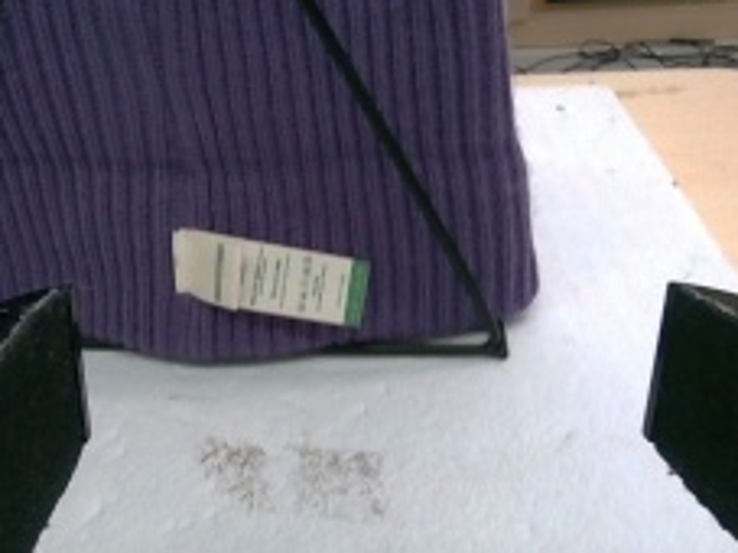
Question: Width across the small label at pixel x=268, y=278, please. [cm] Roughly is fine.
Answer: That'd be about 2 cm.

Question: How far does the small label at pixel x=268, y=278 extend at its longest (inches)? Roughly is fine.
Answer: Roughly 2 in.

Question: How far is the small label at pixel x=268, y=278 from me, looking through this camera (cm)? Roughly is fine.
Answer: Approximately 21 cm.

